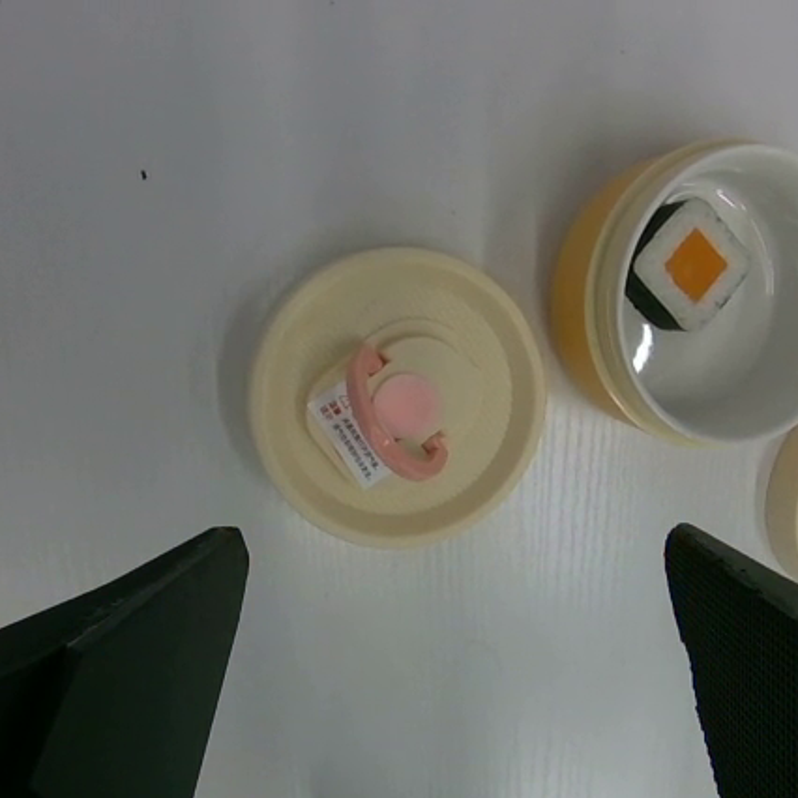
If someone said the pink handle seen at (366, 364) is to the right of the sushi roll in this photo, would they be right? no
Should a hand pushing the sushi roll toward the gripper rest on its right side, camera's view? yes
